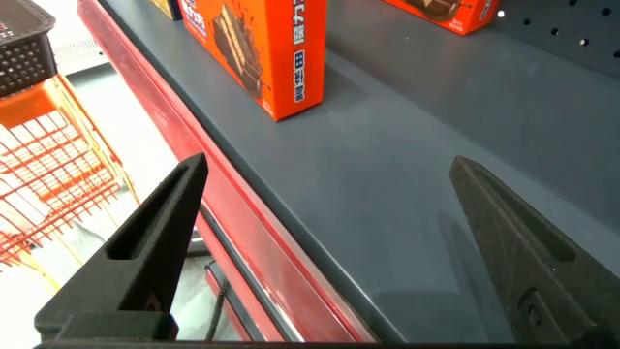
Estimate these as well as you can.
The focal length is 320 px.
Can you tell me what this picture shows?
A gripper with two dark fingers reaches over a grey store shelf holding orange snack boxes, with a shopping cart and basket off to the left.
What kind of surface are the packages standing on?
They are standing on a smooth dark grey shelf with a red front edge.
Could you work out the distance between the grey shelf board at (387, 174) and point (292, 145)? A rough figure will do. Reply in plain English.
0.05m or so.
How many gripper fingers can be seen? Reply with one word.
Two
